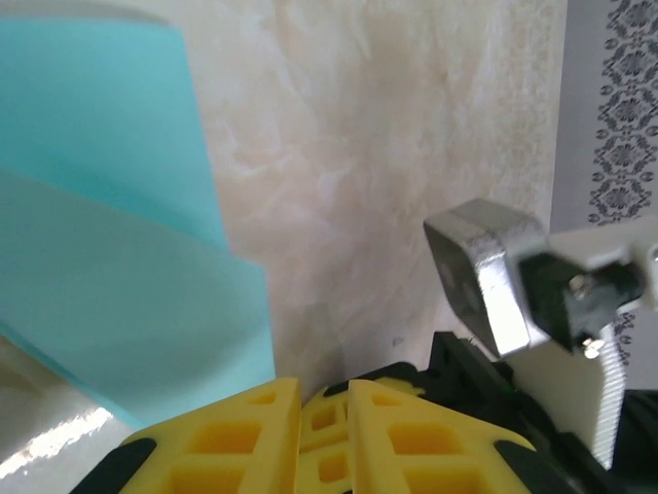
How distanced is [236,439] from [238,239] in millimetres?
68

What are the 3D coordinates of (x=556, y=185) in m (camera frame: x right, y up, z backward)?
(0.343, 0.095, -0.587)

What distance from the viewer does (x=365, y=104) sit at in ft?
0.57

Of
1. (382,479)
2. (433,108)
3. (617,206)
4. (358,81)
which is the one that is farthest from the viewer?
(617,206)

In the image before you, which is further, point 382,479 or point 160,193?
point 160,193

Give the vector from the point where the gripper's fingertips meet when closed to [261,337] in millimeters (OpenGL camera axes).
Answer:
(-22, 4, -46)

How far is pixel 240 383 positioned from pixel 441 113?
18.8 cm

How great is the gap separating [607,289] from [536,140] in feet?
1.30

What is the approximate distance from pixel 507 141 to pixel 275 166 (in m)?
0.28

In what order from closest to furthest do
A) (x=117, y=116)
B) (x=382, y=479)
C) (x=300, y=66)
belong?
1. (x=382, y=479)
2. (x=117, y=116)
3. (x=300, y=66)

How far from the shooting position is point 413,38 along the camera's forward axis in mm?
202

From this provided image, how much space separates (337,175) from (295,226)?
1.25 inches

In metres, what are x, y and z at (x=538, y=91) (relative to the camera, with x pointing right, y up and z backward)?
(0.226, 0.167, -0.420)

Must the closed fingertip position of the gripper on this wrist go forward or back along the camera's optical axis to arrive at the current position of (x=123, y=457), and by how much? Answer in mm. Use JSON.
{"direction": "back", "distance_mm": 35}

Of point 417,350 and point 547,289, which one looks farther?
point 417,350

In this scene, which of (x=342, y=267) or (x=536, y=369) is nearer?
(x=536, y=369)

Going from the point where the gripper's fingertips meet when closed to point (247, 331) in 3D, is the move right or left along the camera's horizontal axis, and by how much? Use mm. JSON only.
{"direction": "left", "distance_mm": 26}

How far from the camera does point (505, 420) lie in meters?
0.12

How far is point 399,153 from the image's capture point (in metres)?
0.20

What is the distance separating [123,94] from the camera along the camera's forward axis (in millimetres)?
95

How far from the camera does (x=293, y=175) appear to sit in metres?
0.14

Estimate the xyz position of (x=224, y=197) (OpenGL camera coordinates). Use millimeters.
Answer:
(-29, 16, -122)

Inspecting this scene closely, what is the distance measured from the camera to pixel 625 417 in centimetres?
12.8

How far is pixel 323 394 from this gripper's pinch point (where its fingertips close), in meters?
0.07

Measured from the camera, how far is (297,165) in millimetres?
145

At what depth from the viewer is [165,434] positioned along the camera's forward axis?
0.213ft

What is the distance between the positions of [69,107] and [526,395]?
155mm
